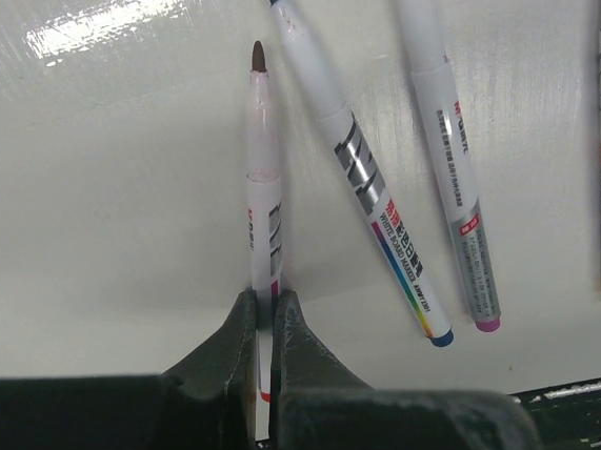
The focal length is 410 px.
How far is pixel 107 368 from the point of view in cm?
16.5

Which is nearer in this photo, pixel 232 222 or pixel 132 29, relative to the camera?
pixel 132 29

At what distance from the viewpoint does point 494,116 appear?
0.117m

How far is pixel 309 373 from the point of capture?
77 mm

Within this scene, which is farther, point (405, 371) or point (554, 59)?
point (405, 371)

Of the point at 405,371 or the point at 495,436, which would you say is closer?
the point at 495,436

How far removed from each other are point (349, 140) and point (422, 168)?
1.06 inches

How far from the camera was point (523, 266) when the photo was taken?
0.147 meters

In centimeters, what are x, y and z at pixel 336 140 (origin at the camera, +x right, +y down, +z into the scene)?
(1.0, -2.3, 11.3)

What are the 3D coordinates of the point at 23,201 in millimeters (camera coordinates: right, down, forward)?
(-86, -7, 124)

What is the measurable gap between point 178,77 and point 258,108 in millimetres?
23

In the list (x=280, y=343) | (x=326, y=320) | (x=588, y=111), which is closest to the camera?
(x=280, y=343)

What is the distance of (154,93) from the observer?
10.9 centimetres

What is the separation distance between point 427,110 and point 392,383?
0.121 metres

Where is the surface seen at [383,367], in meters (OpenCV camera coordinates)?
(0.035, 0.060, 0.172)

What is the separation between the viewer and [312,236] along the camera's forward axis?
135 mm

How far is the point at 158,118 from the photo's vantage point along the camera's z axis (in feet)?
0.370

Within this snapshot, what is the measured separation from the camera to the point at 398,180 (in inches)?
4.97

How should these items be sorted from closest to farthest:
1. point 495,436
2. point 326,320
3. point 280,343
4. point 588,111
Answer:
point 495,436 < point 280,343 < point 588,111 < point 326,320

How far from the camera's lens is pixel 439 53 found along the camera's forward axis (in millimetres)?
103

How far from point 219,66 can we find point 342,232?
0.206 ft

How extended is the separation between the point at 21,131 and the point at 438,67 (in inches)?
4.51

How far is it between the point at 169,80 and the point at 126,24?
0.016 meters
